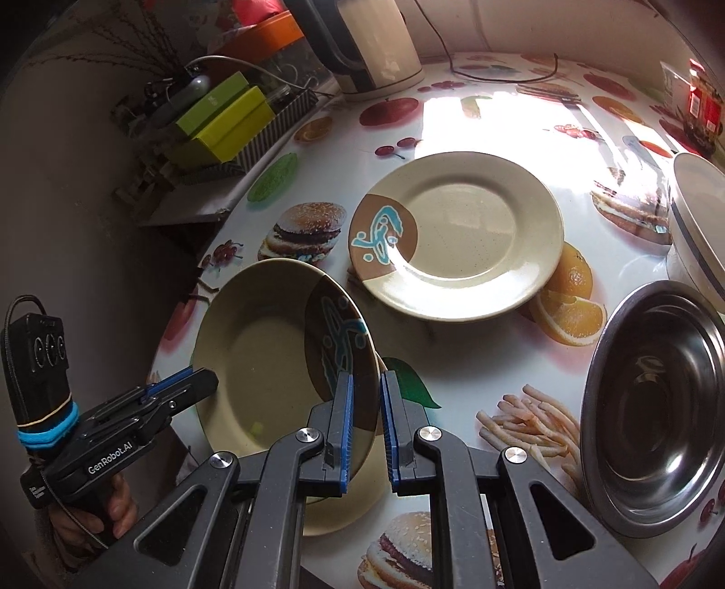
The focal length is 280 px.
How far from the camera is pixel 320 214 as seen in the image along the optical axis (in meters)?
0.256

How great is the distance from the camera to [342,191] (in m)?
0.257

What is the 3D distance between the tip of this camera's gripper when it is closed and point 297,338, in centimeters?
5.2

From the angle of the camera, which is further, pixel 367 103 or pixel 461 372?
pixel 367 103

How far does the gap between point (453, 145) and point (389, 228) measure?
0.126 m

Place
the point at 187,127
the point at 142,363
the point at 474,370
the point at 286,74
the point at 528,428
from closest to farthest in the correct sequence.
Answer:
the point at 528,428 < the point at 474,370 < the point at 187,127 < the point at 286,74 < the point at 142,363

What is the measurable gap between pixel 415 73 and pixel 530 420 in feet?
1.523

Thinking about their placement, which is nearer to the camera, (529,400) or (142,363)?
(529,400)

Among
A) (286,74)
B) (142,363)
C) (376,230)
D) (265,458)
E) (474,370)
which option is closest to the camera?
(265,458)

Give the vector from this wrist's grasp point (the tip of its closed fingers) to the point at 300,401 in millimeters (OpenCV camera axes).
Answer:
(-36, 16, 20)

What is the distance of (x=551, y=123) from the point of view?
19.6 centimetres

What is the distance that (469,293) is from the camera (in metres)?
0.153

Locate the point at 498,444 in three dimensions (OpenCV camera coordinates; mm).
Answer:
(73, 73, 123)

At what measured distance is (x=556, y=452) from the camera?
4.22 inches

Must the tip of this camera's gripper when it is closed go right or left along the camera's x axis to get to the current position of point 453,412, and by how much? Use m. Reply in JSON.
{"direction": "right", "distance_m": 0.049}

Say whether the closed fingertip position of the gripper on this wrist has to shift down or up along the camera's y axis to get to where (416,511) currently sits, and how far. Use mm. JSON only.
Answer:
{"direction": "down", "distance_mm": 77}

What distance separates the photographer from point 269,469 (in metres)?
0.063

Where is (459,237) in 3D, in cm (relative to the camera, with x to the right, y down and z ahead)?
(6.5, -4.8, 17.6)

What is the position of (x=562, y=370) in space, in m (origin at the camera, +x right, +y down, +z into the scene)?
(0.112, 0.035, 0.124)

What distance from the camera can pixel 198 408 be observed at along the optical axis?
0.547 ft

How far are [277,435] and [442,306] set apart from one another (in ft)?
0.405

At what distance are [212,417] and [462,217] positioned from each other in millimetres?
227

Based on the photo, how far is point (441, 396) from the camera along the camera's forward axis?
0.485 feet

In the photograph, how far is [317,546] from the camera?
0.428ft

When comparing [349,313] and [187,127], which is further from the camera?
[187,127]

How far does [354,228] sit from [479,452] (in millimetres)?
170

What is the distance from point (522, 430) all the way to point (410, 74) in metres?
0.462
